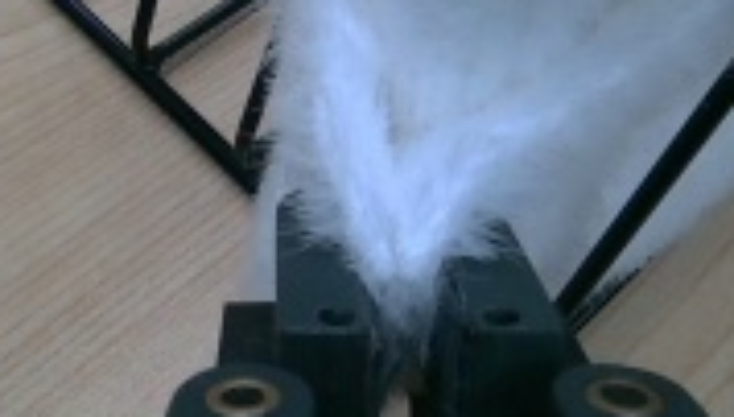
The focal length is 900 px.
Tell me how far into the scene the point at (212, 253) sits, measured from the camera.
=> 163 mm.
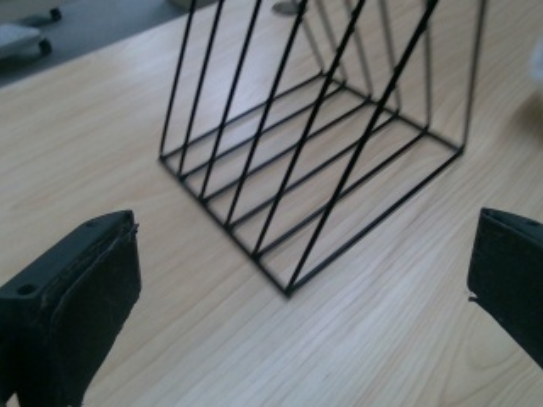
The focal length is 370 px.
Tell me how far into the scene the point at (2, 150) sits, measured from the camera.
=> 318 mm.
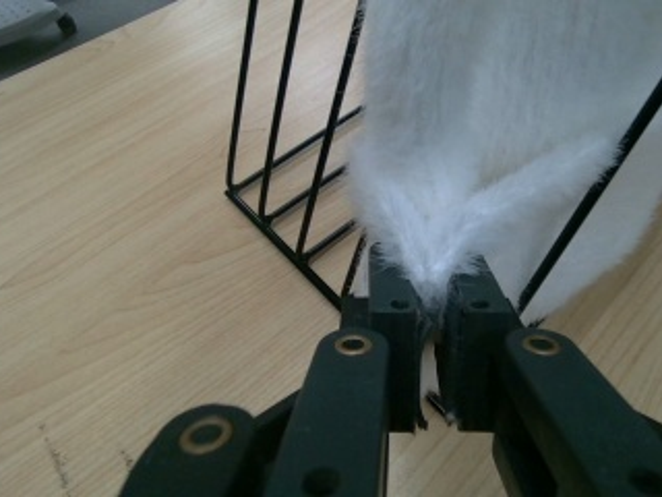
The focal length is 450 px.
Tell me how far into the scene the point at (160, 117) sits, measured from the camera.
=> 297 mm.
